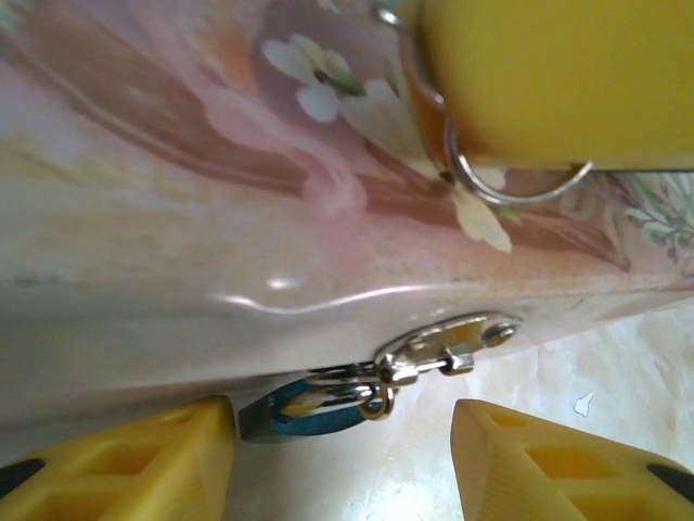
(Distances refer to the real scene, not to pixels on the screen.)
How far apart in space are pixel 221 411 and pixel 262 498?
0.122 ft

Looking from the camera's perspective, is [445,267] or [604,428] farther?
[604,428]

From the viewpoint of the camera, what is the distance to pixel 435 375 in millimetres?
148

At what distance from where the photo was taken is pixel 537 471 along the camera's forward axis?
6.2cm

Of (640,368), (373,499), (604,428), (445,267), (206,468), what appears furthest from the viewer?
(640,368)

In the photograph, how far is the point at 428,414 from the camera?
0.14 m

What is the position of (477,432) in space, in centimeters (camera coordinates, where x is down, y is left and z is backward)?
(3.1, -2.5, -7.8)

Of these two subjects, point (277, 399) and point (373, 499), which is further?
point (373, 499)

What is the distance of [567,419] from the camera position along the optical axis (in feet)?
0.56

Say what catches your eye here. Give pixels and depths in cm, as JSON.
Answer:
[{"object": "padlock", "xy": [298, 413], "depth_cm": 8.9}]

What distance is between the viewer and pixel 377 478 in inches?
4.83

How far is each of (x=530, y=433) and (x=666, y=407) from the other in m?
0.19

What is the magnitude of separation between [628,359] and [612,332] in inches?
0.58

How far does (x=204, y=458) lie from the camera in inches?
2.94

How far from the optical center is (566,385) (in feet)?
0.58

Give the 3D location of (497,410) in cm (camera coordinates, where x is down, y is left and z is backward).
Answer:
(2.9, -3.1, -8.4)

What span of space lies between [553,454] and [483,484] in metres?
0.01

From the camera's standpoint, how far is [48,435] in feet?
0.30
